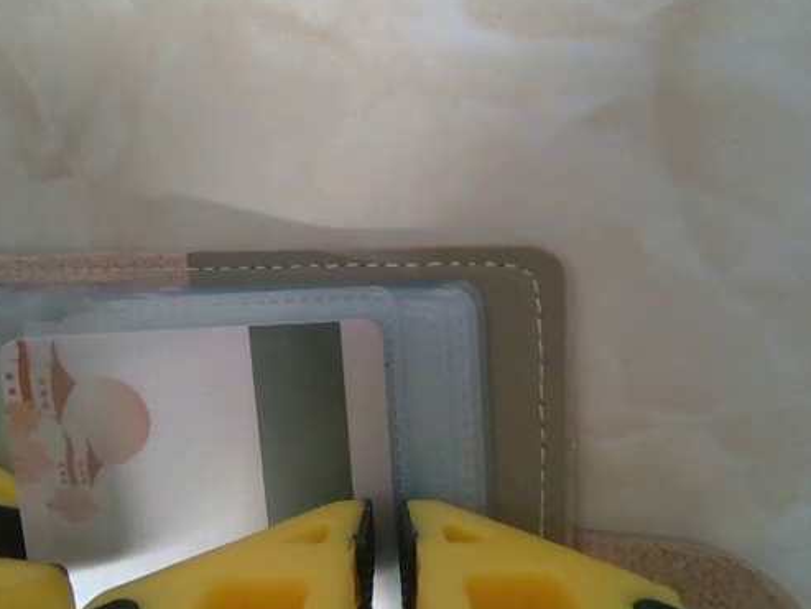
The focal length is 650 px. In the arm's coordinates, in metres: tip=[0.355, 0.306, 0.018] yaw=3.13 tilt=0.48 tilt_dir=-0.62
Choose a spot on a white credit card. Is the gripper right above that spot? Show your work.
White credit card: at (188, 412)
Going straight down, the gripper lands at: (388, 531)
Error right in the picture ≈ -0.029 m
Error up in the picture ≈ 0.017 m
Picture right, in the arm's axes = (cos(yaw), sin(yaw)) = (cos(3.13), sin(3.13)) = (-1.000, 0.012)
Picture up, in the arm's axes = (-sin(yaw), cos(yaw)) = (-0.012, -1.000)
Move = error right × picture right + error up × picture up = -0.029 × (-1.000, 0.012) + 0.017 × (-0.012, -1.000) = (0.029, -0.017) m
Target = tip + move = (0.355, 0.306) + (0.029, -0.017) = (0.384, 0.289) m
Distance to move = √(0.029² + (-0.017)²) = 0.034 m
Lined up (within 0.02 m)? 0.034 ≥ 0.02, so no
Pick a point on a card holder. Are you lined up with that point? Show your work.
Card holder: at (515, 381)
Going straight down, the gripper lands at: (388, 531)
Error right in the picture ≈ 0.017 m
Error up in the picture ≈ 0.023 m
Picture right, in the arm's axes = (cos(yaw), sin(yaw)) = (cos(3.13), sin(3.13)) = (-1.000, 0.012)
Picture up, in the arm's axes = (-sin(yaw), cos(yaw)) = (-0.012, -1.000)
Move = error right × picture right + error up × picture up = 0.017 × (-1.000, 0.012) + 0.023 × (-0.012, -1.000) = (-0.017, -0.023) m
Target = tip + move = (0.355, 0.306) + (-0.017, -0.023) = (0.338, 0.283) m
Distance to move = √((-0.017)² + (-0.023)²) = 0.029 m
Lined up (within 0.02 m)? 0.029 ≥ 0.02, so no
